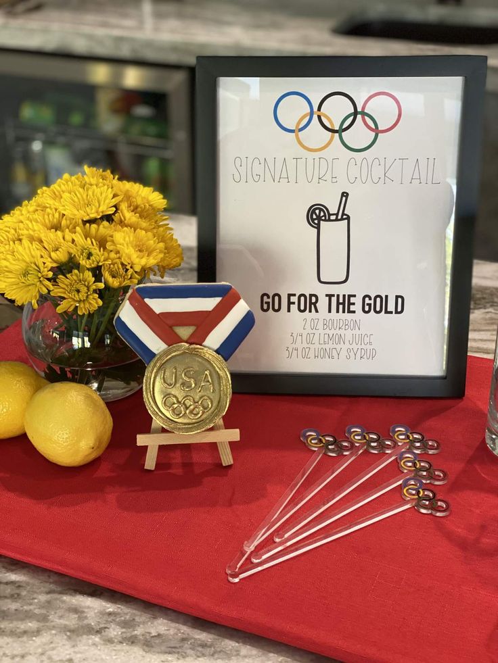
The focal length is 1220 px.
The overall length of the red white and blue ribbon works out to 9.2 cm.
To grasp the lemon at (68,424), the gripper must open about 5.8 cm.
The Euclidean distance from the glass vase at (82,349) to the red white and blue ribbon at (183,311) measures 9.3 cm.
